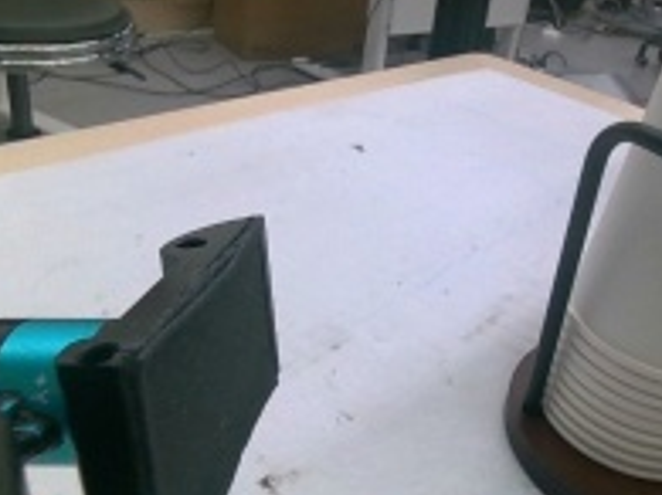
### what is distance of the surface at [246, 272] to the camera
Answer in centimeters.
About 10.0 cm from the camera.

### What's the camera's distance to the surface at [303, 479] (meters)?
Close to 0.245 m.

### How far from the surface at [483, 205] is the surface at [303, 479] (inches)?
Estimated: 9.3 in.

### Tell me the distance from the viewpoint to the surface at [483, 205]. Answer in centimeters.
The camera is 43.2 cm from the surface at [483, 205].

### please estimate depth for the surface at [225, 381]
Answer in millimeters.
93 mm or so.

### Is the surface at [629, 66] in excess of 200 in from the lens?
Nope.

